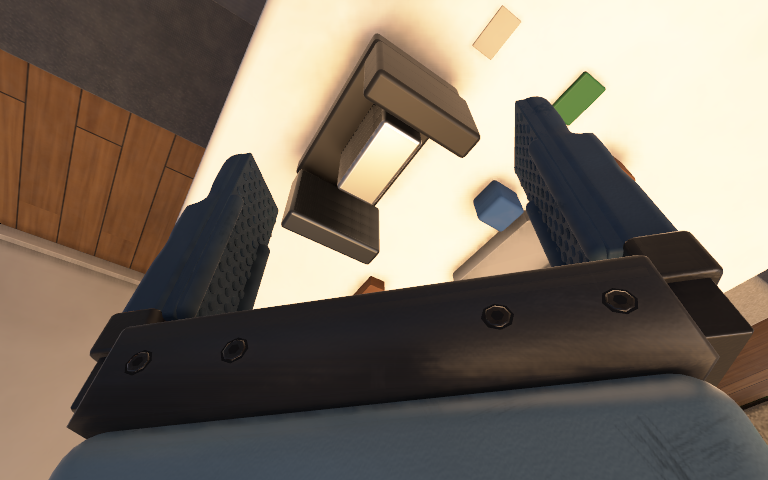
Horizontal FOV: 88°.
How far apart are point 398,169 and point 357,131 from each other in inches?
3.17

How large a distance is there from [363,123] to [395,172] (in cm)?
7.7

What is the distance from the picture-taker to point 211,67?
3.851 feet

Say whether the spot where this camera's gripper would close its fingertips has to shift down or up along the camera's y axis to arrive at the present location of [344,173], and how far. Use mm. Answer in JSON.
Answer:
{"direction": "up", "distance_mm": 44}

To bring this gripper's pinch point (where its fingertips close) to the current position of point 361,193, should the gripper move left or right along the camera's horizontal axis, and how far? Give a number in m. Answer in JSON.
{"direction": "left", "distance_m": 0.026}

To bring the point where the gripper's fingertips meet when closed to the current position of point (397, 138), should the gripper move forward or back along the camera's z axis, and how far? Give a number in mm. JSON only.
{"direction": "forward", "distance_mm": 261}

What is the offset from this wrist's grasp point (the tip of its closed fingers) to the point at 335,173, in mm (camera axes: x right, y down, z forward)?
(-65, -58, 381)

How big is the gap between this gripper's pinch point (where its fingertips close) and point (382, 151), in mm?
278

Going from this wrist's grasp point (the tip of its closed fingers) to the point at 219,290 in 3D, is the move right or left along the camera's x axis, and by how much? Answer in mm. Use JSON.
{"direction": "left", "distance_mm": 47}

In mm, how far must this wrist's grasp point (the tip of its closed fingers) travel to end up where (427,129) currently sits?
243

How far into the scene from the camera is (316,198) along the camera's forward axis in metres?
0.481

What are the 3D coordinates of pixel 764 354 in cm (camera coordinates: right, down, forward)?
(219.3, 66.0, 230.8)

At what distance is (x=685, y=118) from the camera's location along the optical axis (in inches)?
21.12

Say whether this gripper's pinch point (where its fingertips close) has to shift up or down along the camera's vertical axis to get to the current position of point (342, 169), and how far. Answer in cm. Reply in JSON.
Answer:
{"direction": "up", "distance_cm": 5.1}

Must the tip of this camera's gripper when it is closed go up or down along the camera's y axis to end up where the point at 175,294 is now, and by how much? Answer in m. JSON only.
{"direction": "down", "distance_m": 0.043}

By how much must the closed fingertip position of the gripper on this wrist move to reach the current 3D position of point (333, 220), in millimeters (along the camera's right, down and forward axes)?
(-60, 7, 321)

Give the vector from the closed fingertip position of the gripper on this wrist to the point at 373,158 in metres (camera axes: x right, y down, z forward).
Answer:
(-0.012, -0.057, 0.276)

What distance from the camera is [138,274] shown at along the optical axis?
5.745ft

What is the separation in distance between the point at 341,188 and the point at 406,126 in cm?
9.9

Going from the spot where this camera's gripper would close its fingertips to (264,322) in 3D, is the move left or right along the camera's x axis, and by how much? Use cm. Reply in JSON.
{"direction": "left", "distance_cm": 2.1}
